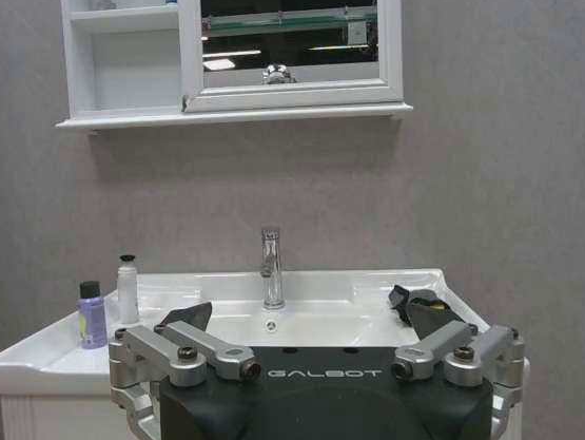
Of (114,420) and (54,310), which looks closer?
(114,420)

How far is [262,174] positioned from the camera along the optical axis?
1.015 meters

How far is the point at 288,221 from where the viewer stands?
102.3 cm

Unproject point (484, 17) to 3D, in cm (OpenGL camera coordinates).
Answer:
(44.2, 46.7, -93.9)

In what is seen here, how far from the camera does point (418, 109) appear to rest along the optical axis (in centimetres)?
97.1

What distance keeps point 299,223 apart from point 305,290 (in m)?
0.166

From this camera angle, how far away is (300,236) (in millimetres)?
1025

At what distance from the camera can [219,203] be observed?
103.0 cm

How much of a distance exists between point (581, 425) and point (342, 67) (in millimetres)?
1049

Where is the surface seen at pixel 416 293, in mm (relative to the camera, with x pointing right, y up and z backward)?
(261, -155, -868)

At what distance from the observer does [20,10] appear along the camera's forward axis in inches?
40.14

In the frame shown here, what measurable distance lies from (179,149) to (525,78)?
83.9 cm

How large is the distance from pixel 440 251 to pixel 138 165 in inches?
30.69

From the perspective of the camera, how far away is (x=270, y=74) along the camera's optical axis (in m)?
0.928

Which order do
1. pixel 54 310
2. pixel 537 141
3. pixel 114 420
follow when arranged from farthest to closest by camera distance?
pixel 54 310, pixel 537 141, pixel 114 420

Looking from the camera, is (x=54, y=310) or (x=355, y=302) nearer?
(x=355, y=302)

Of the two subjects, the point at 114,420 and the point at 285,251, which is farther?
the point at 285,251

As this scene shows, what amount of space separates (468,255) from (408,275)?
0.517 feet

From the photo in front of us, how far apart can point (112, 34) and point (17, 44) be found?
0.255m

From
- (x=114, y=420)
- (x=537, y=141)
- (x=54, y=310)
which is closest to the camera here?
(x=114, y=420)

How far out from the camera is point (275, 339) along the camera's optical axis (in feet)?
3.007

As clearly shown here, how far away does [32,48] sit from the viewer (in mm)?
1027

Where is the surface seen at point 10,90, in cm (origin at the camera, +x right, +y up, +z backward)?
(-72.7, 33.4, -104.4)
